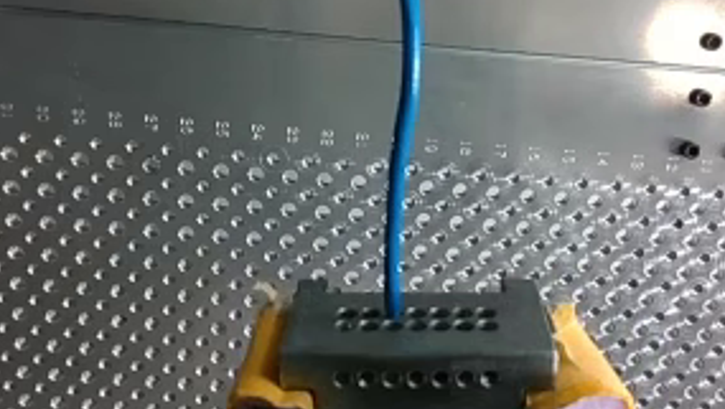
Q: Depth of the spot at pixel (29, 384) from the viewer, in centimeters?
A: About 49.4 centimetres.
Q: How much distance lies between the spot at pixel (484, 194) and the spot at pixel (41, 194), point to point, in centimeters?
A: About 25.8 centimetres.
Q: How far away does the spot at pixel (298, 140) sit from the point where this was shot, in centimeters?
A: About 44.2 centimetres.
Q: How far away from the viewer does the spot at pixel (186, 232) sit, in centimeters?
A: About 46.3 centimetres.
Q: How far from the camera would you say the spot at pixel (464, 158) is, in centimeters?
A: About 44.0 centimetres.
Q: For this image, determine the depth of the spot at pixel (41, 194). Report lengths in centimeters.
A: About 45.9 centimetres.
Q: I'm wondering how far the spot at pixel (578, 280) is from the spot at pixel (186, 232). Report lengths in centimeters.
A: About 23.8 centimetres.
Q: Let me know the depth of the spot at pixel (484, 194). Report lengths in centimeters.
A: About 44.6 centimetres.
